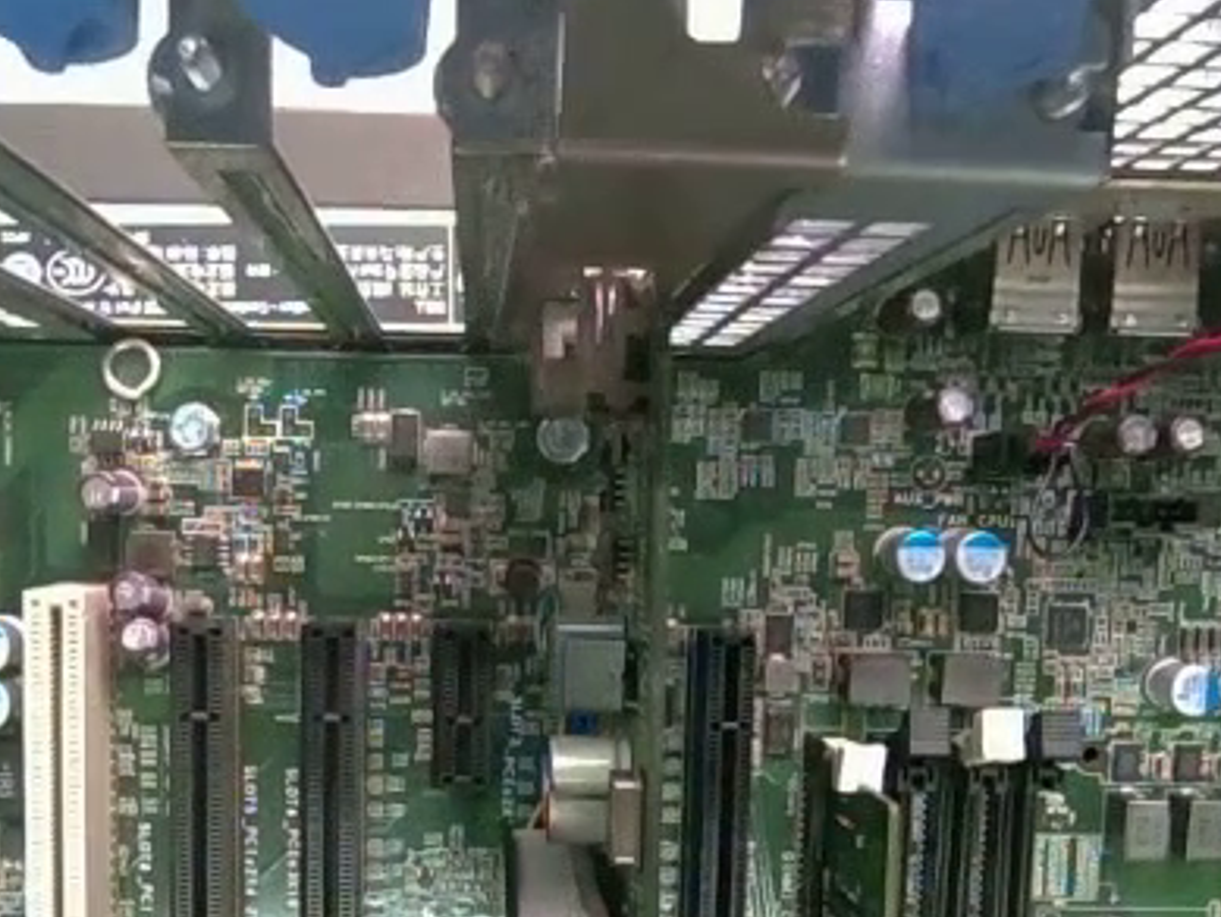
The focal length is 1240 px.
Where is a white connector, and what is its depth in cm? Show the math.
Position in the image: (73, 846)
Endpoints: (23, 862), (111, 862)
Size in pixels = 111 - 23 = 88 px
Actual size ≈ 1.3 cm
Depth = focal length × actual size / size in pixels = 1240 × 1.3 / 88 = 18.3 cm
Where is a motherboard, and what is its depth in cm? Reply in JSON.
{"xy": [447, 780], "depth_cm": 19.8}
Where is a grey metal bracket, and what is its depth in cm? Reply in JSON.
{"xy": [588, 309], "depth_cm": 15.8}
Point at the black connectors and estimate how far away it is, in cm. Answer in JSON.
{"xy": [328, 811], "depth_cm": 20.0}
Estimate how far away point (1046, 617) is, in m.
0.20
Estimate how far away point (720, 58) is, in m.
0.09
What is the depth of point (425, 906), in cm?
20.2
